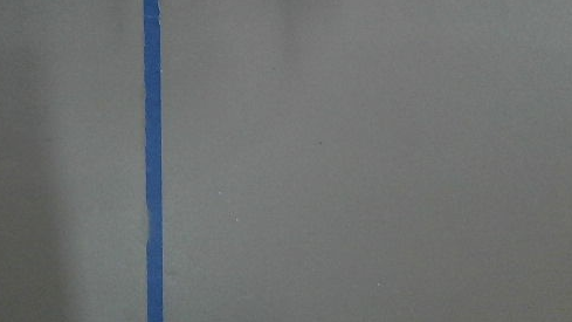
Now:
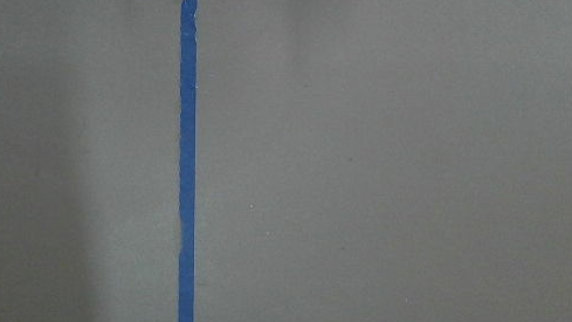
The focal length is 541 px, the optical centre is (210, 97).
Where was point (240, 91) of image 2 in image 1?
[206, 76]
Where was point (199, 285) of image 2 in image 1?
[168, 274]
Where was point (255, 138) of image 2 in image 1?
[223, 124]
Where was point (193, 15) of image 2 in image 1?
out of view
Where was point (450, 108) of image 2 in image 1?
[422, 90]
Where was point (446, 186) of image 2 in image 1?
[418, 169]
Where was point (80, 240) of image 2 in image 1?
[44, 231]
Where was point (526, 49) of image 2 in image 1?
[498, 29]
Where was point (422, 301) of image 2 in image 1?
[395, 285]
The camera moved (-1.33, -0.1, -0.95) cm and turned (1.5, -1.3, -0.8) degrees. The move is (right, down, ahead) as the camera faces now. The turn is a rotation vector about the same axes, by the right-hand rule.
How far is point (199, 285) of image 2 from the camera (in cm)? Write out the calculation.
Match in image 1: (168, 274)
Lens distortion: small
Without the rotation = (168, 274) rotated by (-1.5, 1.3, 0.8) degrees = (177, 289)
Disparity in x = 177 - 199 = -22 px
Pixels from centre = 177 - 210 = -33 px
Depth = (focal length · move right - pixels from centre · move ahead) / disparity = (541 · (-1.33) - (-33) · (-0.95)) / (-22) = (-719.53 - 31.35) / (-22) = -750.88 / (-22) = 34.1 cm
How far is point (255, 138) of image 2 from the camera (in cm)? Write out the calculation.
Match in image 1: (223, 124)
Lens distortion: small
Without the rotation = (223, 124) rotated by (-1.5, 1.3, 0.8) degrees = (235, 139)
Disparity in x = 235 - 255 = -20 px
Pixels from centre = 235 - 210 = 25 px
Depth = (focal length · move right - pixels from centre · move ahead) / disparity = (541 · (-1.33) - 25 · (-0.95)) / (-20) = (-719.53 - (-23.75)) / (-20) = -695.78 / (-20) = 34.8 cm
